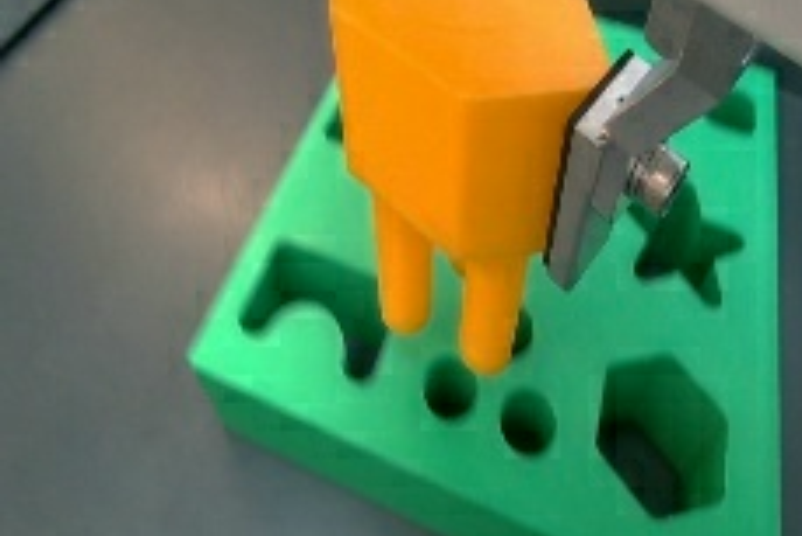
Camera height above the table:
0.246 m
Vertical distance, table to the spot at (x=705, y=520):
0.048 m
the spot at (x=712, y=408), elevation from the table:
0.045 m
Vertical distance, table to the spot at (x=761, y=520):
0.048 m
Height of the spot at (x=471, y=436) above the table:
0.048 m
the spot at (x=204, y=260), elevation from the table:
0.000 m
